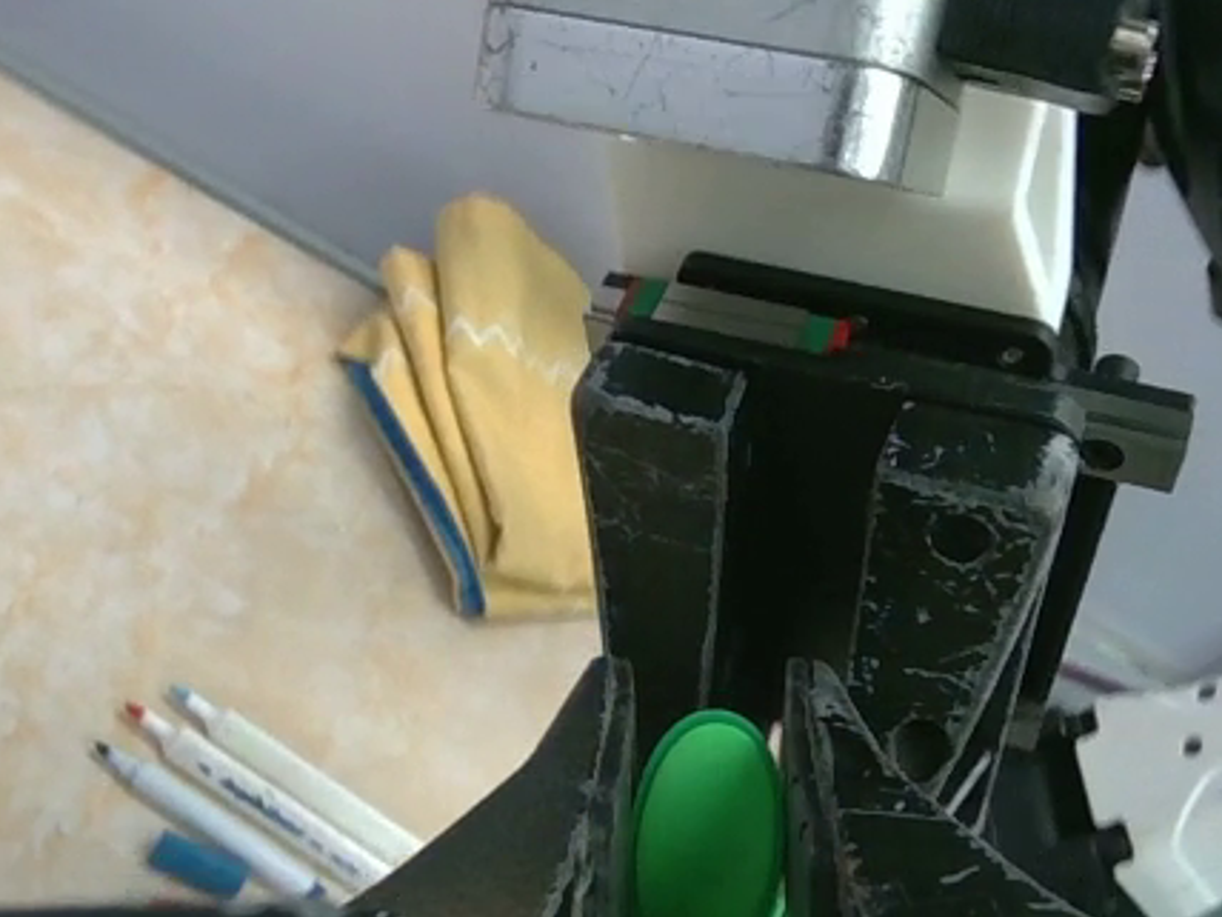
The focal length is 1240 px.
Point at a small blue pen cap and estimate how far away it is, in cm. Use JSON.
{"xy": [187, 861], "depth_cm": 38.9}
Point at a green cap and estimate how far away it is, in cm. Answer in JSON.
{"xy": [709, 792], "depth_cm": 12.1}
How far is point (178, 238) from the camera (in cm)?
55.7
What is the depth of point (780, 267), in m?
0.159
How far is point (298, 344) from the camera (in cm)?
55.7
